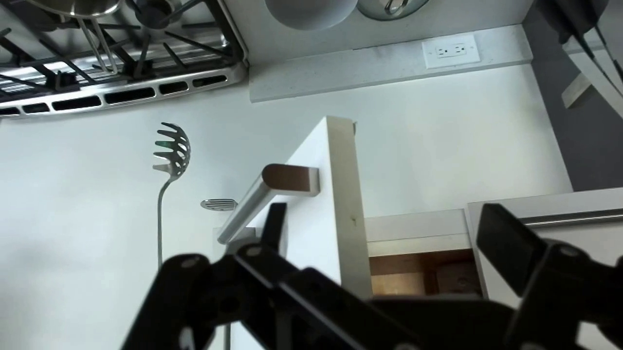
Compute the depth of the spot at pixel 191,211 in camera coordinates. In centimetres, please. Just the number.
82.8
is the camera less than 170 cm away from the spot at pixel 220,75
Yes.
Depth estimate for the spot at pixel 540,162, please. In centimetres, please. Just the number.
77.3
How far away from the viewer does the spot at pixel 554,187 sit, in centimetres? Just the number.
75.2
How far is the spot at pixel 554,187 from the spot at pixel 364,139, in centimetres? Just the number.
41.2
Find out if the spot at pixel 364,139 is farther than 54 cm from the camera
Yes.
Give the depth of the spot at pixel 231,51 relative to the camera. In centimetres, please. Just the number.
85.0
